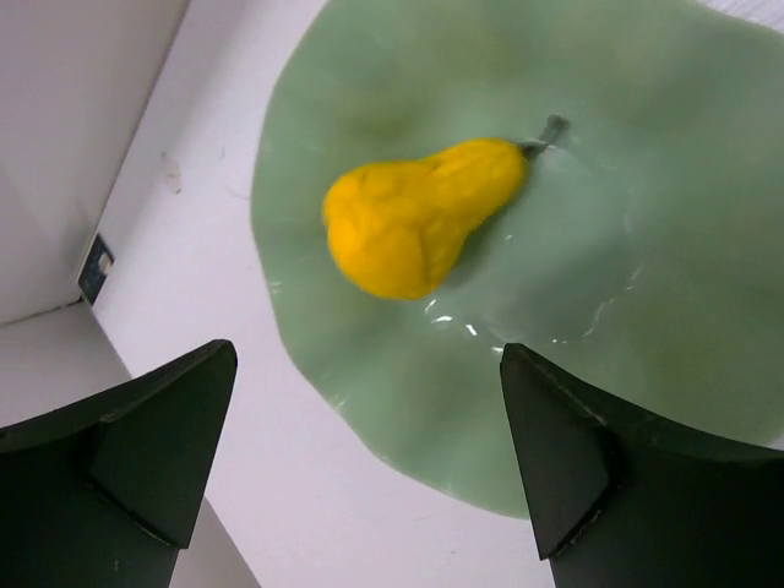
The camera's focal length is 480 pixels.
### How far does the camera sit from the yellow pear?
185 mm

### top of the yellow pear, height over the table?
83 mm

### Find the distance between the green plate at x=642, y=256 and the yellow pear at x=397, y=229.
104 mm

